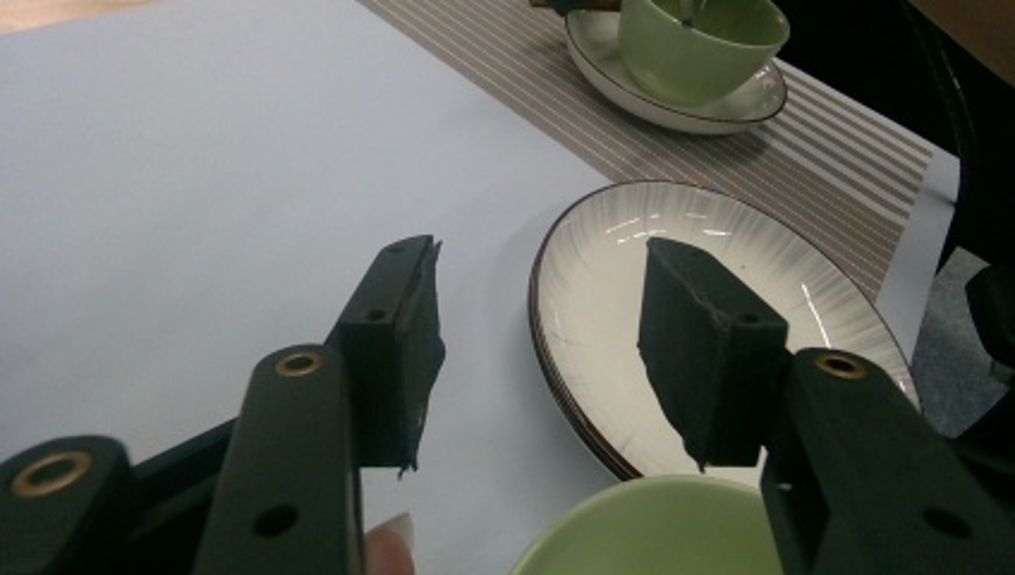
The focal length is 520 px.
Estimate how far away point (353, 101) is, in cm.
32.5
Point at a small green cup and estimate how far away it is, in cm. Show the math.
Pixel: (693, 63)
Edge pixels: (621, 52), (774, 52)
Size in the image = 774 - 621 = 153 px
Real size: about 10.2 cm
Distance from the camera = focal length * real size / size in the image = 520 * 10.2 / 153 = 34.7 cm
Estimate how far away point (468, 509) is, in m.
0.20
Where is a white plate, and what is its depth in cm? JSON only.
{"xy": [724, 116], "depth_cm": 38.5}
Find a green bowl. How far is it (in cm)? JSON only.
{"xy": [666, 523], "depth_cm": 13.6}
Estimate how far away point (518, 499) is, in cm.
20.3
